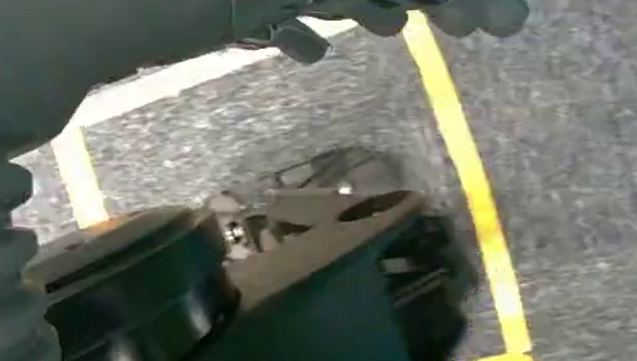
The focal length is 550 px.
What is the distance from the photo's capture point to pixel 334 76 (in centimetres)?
58.2

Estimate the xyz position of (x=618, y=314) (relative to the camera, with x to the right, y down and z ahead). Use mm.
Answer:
(339, 153, 583)

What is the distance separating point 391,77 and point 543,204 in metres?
0.217

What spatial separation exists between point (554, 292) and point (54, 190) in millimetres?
559

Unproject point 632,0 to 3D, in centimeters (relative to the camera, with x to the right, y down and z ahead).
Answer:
(31.9, -18.4, 50.8)

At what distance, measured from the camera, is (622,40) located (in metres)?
0.518

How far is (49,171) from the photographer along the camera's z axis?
2.101 ft

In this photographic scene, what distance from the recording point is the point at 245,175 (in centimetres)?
61.7

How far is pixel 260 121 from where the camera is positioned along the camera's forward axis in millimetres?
606

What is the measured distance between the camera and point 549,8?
1.722 feet

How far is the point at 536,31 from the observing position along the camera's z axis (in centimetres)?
53.2

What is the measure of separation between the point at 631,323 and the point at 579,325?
58mm

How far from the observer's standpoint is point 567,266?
0.583 metres

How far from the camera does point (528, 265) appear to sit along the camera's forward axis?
590 mm

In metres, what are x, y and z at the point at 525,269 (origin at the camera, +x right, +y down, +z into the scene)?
(0.232, 0.100, 0.591)

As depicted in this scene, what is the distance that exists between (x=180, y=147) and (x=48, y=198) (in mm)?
153

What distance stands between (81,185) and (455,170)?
1.324 ft

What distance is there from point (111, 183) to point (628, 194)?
0.562 meters
